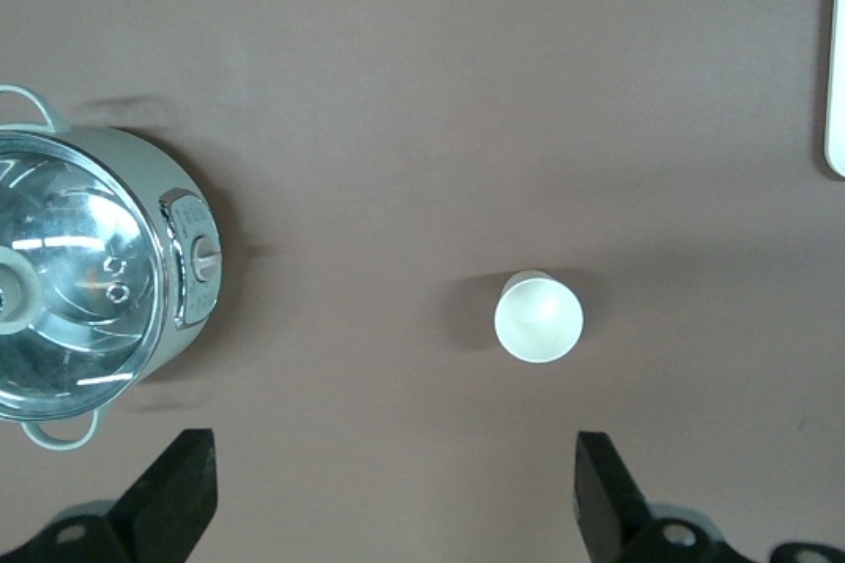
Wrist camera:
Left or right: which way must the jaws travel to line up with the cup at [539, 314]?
The cup at [539, 314]? right.
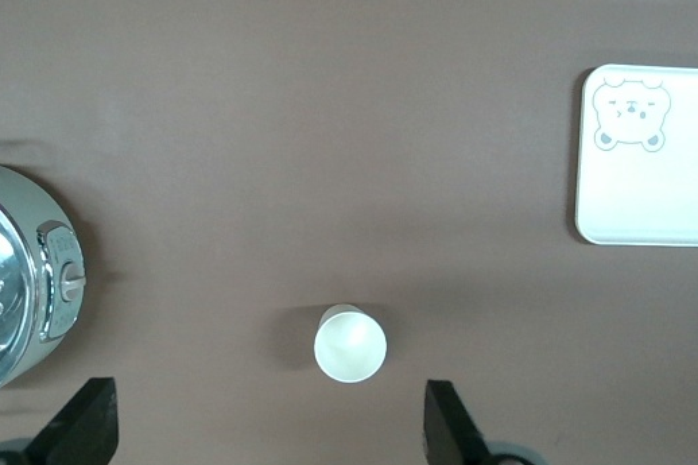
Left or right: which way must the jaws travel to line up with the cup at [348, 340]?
The cup at [348, 340]? right.
